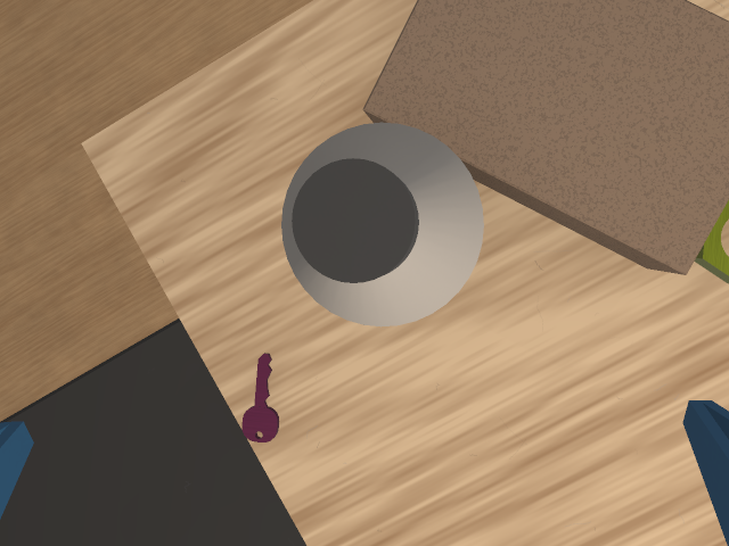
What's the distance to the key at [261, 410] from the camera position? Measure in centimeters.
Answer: Around 35.0 centimeters.
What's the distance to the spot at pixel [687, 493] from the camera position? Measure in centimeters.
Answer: Around 32.3 centimeters.
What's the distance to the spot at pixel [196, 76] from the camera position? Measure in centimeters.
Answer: Around 35.0 centimeters.
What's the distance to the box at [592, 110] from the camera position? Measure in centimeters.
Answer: Around 26.3 centimeters.
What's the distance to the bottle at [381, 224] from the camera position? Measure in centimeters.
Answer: Around 16.2 centimeters.
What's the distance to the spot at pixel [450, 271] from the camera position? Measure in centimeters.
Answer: Around 20.2 centimeters.
